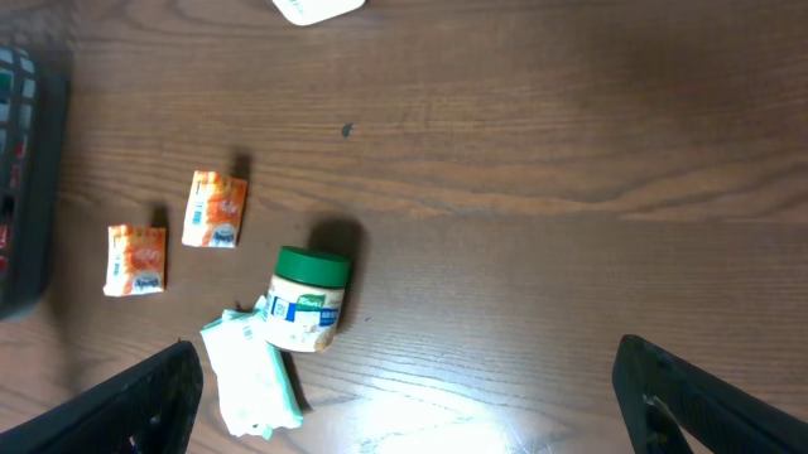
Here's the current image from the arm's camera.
Gripper's trailing side when heading for the green-lidded jar, camera view: left or right?
right
Would at least one of these be false in the camera view: 'the green-lidded jar is left of the gripper', 'the gripper is right of the green-lidded jar'?
no
Should a hand pushing the packet located at column 215, row 209 toward the gripper rest on its left side, camera's view?
yes
Does the packet located at column 215, row 209 lie within pixel columns width / 2 to width?
no
